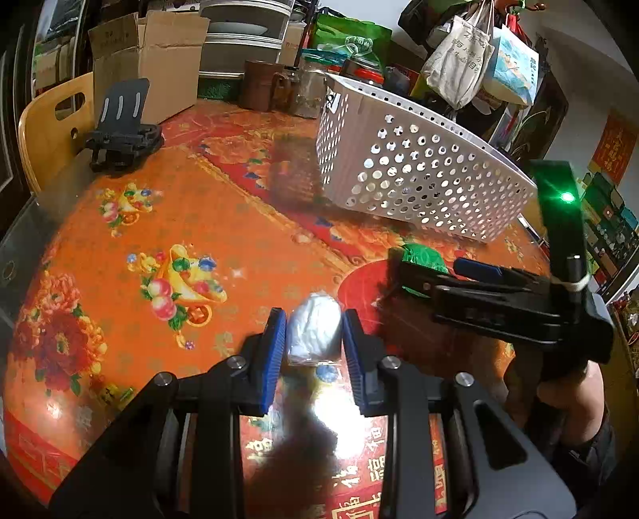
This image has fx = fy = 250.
depth check: the green pouch at pixel (423, 258) vs the small white soft packet at pixel (314, 333), which is farther
a) the green pouch
b) the small white soft packet
a
Looking at this photo, what's the depth of the point at (470, 317)?
a) 19 cm
b) 11 cm
b
Less than 8.5 cm between the lens and the point at (338, 294)?
a) Yes
b) No
b
how far the point at (338, 294) from the green pouch at pixel (423, 258)
a) 9 cm
b) 15 cm
c) 23 cm
a
